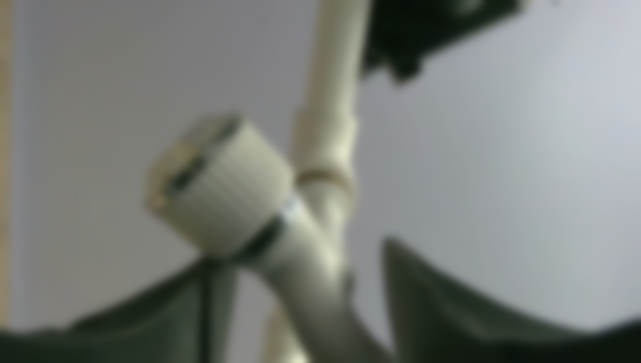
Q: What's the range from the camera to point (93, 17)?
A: That's 57.7 cm.
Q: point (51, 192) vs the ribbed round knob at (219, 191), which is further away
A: Point (51, 192) is the more distant one.
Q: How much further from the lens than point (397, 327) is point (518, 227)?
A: Approximately 56.5 cm.
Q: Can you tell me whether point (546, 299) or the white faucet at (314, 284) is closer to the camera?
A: It's the white faucet at (314, 284).
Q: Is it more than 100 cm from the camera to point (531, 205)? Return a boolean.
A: False
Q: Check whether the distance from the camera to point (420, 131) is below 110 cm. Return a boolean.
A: True
